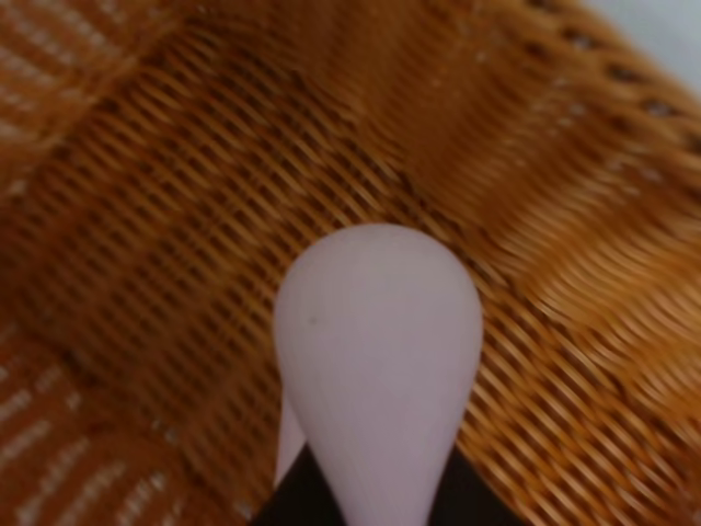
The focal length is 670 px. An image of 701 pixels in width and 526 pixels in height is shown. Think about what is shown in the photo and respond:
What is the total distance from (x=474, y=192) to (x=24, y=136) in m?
0.14

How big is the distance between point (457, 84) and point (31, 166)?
0.14 meters

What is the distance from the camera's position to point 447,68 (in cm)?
16.3

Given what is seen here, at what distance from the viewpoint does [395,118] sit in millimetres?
194

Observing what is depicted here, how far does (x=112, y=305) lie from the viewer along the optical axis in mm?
211

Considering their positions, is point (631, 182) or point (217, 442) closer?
point (631, 182)

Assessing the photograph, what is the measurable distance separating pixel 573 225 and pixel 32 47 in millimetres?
156

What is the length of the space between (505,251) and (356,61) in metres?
0.07

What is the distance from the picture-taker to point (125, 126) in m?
0.21

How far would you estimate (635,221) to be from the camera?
0.16 metres

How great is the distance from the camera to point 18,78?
0.19 metres

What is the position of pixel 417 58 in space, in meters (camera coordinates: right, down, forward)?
(0.016, -0.052, 0.169)

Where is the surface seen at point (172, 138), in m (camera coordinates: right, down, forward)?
(-0.057, -0.040, 0.211)

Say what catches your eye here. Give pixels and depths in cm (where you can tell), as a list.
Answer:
- basket [164,219]: 21.2 cm
- peach [378,363]

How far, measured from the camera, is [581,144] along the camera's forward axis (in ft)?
0.50

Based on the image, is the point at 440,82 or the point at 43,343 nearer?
the point at 440,82

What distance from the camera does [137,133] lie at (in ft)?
0.69

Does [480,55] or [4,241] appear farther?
[4,241]
